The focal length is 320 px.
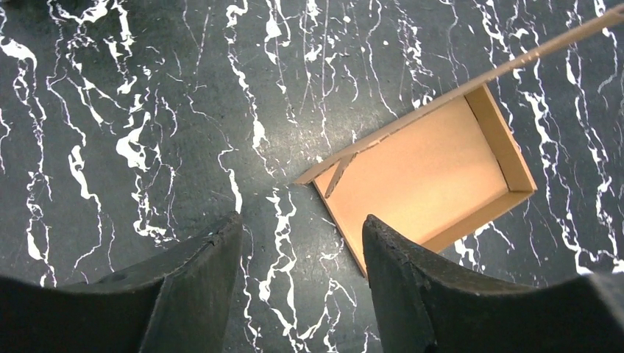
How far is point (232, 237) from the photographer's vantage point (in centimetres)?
13.2

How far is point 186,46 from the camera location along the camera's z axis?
0.318 m

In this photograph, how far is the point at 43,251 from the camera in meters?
0.303

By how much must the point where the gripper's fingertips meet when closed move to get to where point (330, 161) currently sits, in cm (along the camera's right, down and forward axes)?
(2.5, -3.5, 16.0)

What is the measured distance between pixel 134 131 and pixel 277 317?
0.780ft

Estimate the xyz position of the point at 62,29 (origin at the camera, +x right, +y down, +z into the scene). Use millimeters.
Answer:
(-237, -145, 305)

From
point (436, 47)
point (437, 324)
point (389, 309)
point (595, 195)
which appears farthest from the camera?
point (595, 195)

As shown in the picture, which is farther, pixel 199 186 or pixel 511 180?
pixel 511 180

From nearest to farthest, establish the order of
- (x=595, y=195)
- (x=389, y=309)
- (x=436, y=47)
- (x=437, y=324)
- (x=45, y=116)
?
(x=437, y=324), (x=389, y=309), (x=45, y=116), (x=436, y=47), (x=595, y=195)

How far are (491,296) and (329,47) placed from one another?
1.079 feet

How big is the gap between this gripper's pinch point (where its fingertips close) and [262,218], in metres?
0.184

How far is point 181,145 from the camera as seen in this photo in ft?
1.043

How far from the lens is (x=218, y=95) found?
32.2 cm

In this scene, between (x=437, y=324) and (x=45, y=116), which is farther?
(x=45, y=116)

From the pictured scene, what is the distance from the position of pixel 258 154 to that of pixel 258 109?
0.046m

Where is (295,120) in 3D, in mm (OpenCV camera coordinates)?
(-11, -61, 331)

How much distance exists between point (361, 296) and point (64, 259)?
0.300 m

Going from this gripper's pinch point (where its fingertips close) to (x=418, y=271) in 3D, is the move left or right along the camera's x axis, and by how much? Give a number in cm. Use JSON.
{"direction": "right", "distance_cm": 3.0}

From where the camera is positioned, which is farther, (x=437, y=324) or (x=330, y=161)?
(x=330, y=161)

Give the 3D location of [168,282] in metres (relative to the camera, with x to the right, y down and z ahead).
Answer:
(-0.031, 0.023, 0.070)

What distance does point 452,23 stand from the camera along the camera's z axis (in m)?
0.352

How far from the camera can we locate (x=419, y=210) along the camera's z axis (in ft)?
1.136

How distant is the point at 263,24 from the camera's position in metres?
0.327

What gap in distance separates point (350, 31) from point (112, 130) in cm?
26.3

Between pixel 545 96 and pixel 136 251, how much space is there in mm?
480

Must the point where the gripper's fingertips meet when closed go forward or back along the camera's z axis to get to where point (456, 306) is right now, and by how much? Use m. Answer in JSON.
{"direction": "back", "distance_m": 0.092}

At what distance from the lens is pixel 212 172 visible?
1.055 feet
